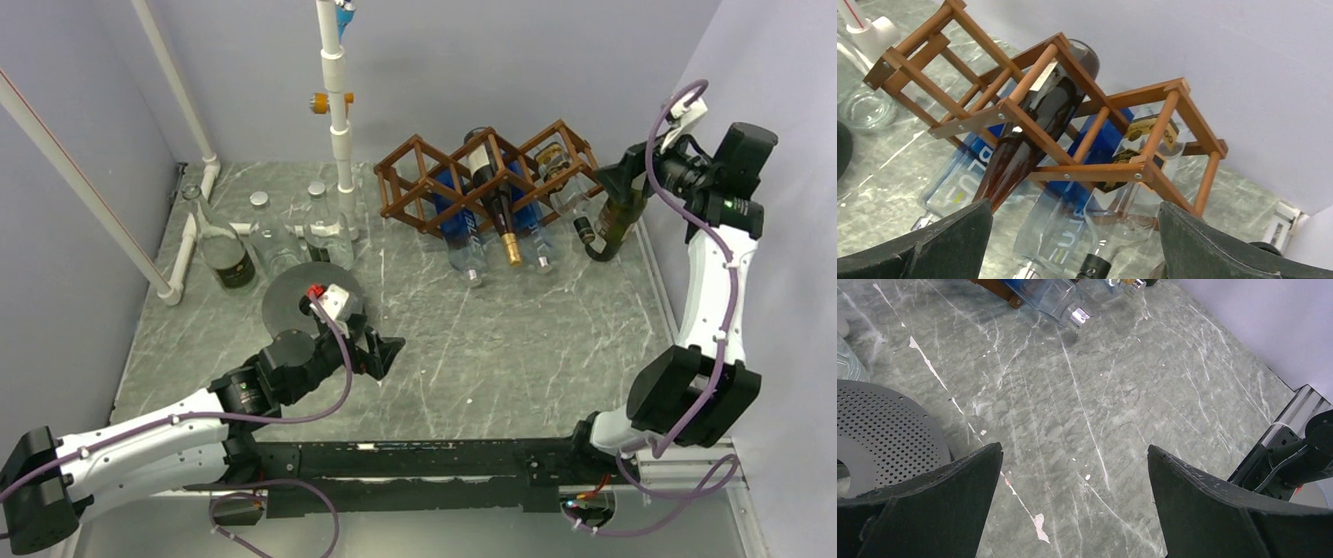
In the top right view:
Work out how far left or right the brown wooden wine rack at pixel (1091, 134) is from the claw. (Unit: inches) Answer in JSON. Count right as positive. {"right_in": 0.5}
find the forward offset of the brown wooden wine rack at pixel (1091, 134) from the fingertips along the gripper's axis
(Unit: inches) Answer in JSON. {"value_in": 8.2}
Along the line the hand is pointing, how far ahead of the fingertips does the black cap at pixel (1092, 278) lie? (Unit: inches) Answer in JSON. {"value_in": 1.4}
left or right of the jaws: the dark wine bottle at pixel (1024, 146)
Answer in JSON. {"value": "left"}
Estimate the left/right move needed to align the gripper with the black cap at pixel (1092, 278). (Unit: inches) Answer in JSON. Use signs: + is right. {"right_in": 0.5}
How much more must the gripper move forward for its fingers to be level with the dark wine bottle at pixel (1024, 146)? (Unit: inches) Answer in JSON. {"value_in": 7.5}
